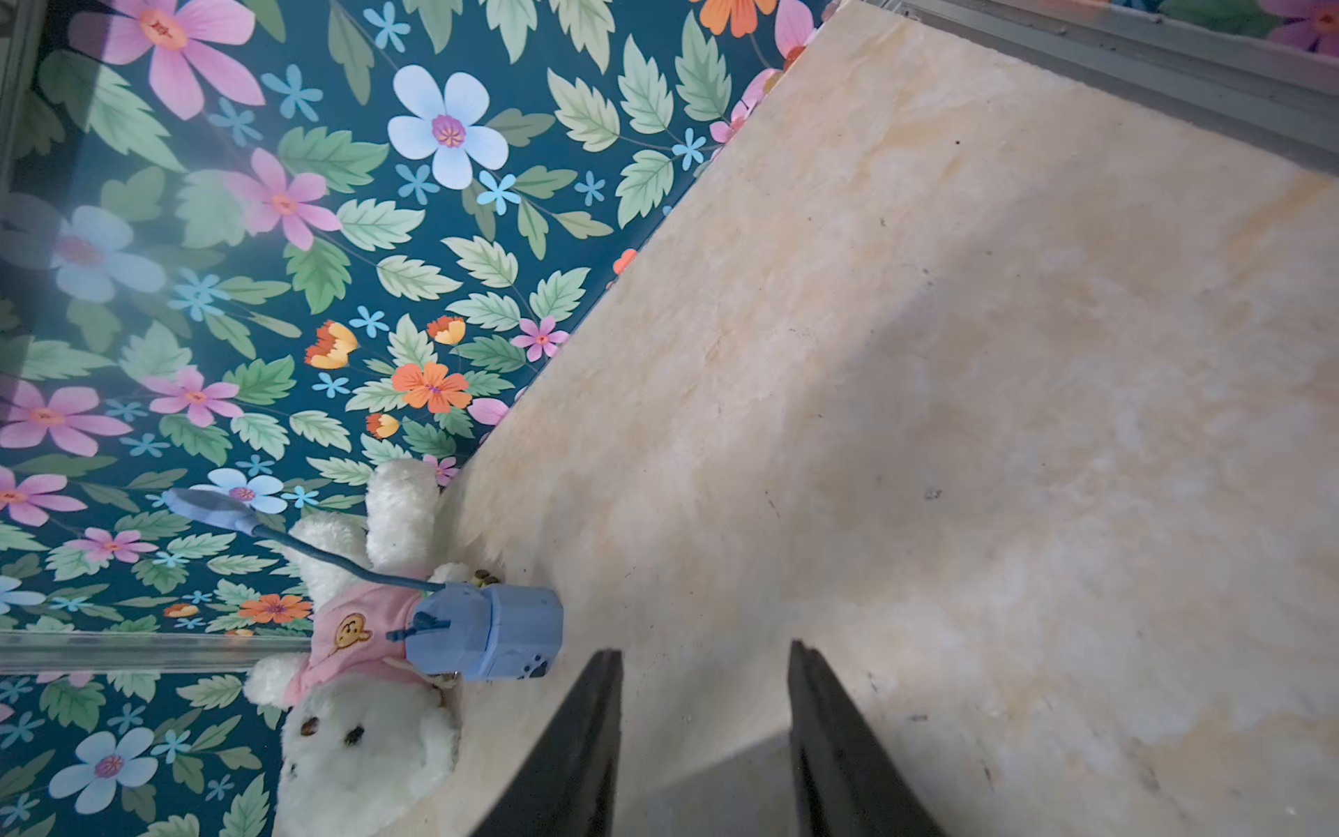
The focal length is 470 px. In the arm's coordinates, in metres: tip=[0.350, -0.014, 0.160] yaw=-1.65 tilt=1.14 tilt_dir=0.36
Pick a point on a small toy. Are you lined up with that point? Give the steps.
Small toy: at (493, 642)
Spot straight below the gripper: (944, 683)
Offset right in the image ≈ -0.272 m
Offset up in the image ≈ 0.023 m
Image right, in the arm's axes = (cos(yaw), sin(yaw)) = (cos(-1.65), sin(-1.65)) = (-0.079, -0.997)
Image up, in the arm's axes = (-sin(yaw), cos(yaw)) = (0.997, -0.079)
Move = offset right × image right + offset up × image up = -0.272 × (-0.079, -0.997) + 0.023 × (0.997, -0.079) = (0.044, 0.269) m
Goal = tip + move = (0.350, -0.014) + (0.044, 0.269) = (0.394, 0.255) m
Distance to move = √(0.044² + 0.269²) = 0.273 m
Lined up (within 0.02 m)? 0.273 ≥ 0.02, so no
